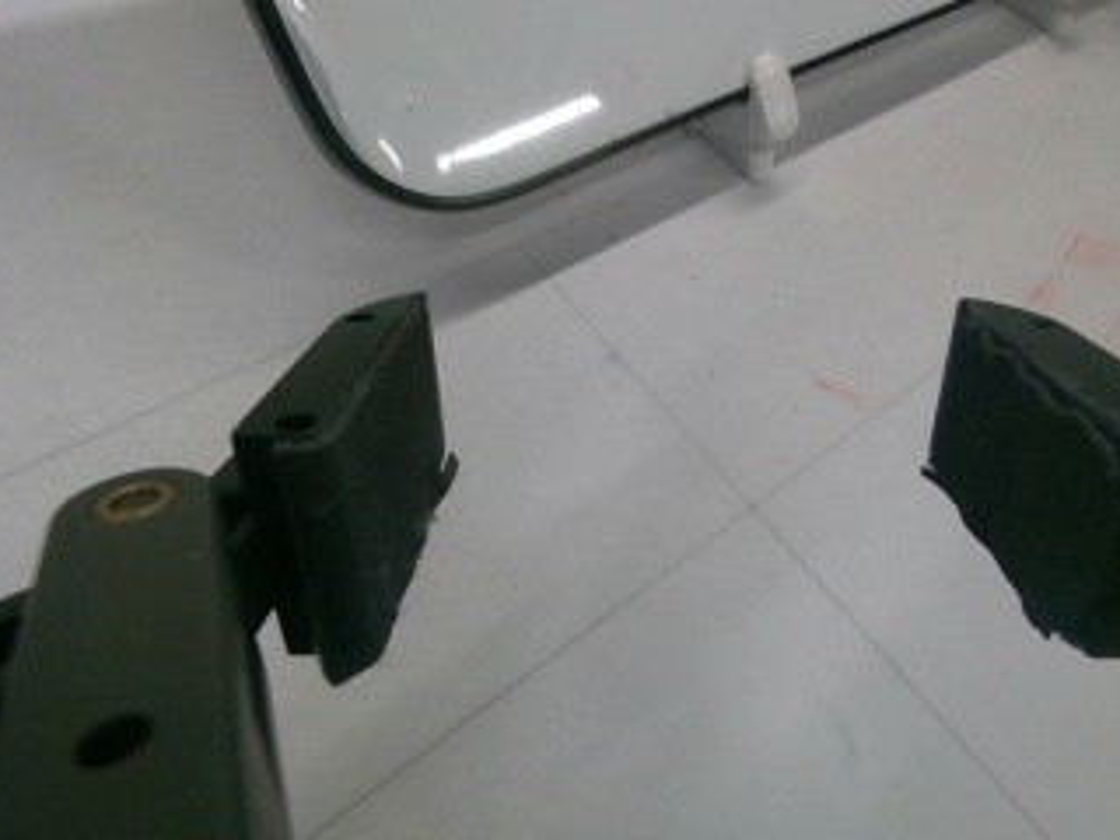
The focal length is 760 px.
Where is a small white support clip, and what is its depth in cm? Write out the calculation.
Position in the image: (743, 131)
Endpoints: (726, 160), (793, 84)
Apparent size = sqrt((793 - 726)^2 + (160 - 84)^2) = 101 px
True size: about 3.0 cm
Depth = focal length * true size / apparent size = 760 * 3.0 / 101 = 22.6 cm
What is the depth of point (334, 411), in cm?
7.9
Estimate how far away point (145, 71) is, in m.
0.214
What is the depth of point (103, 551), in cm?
6.6
